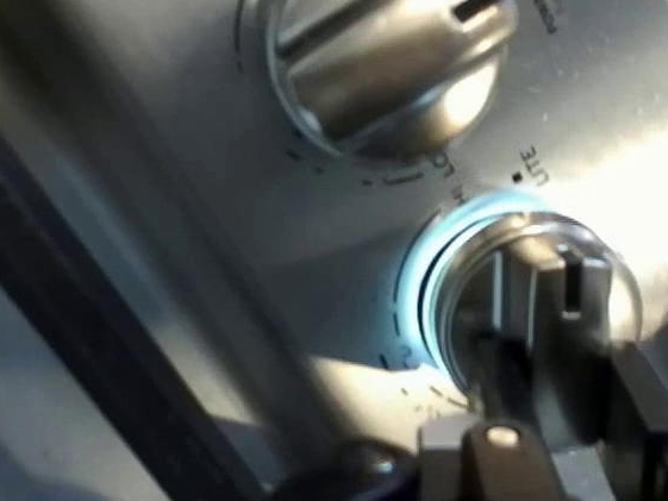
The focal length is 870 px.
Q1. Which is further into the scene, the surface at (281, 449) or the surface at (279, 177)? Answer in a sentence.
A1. The surface at (281, 449) is deeper.

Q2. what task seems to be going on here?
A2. gripping or turning an appliance knob

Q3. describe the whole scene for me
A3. A close-up, tilted view of a brushed metal appliance panel with two metallic knobs, the lower one ringed by a pale blue light. Dark gripper parts reach in at the bottom right by the lit knob, and a blurry dark bar crosses the left side. Strong light and shadows fall across the panel.

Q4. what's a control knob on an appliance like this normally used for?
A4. It's turned to set the heat level or switch a burner on and off.

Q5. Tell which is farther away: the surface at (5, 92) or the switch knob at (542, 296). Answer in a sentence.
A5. The surface at (5, 92) is further.

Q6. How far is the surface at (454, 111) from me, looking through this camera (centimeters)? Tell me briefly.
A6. Roughly 15.2 centimeters.

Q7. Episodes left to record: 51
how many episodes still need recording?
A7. There are 51 episodes left to record.

